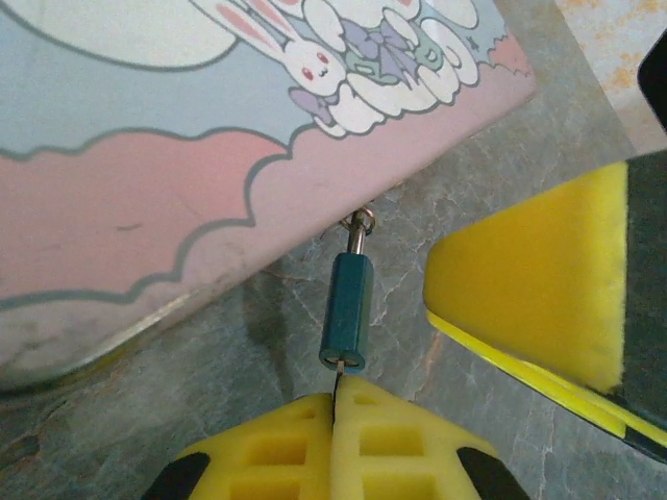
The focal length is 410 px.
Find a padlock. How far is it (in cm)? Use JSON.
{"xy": [346, 310], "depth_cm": 9.4}
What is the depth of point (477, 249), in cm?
7.7
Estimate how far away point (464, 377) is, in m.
0.178
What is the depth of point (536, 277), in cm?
6.5
